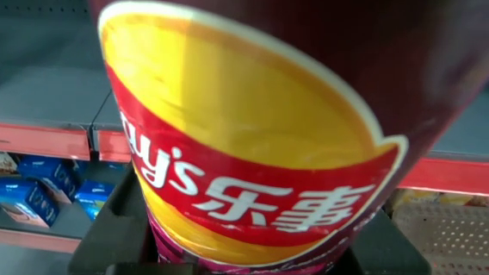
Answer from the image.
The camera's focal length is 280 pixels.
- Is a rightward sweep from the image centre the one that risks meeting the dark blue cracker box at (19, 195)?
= no
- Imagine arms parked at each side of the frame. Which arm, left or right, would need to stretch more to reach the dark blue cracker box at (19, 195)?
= right
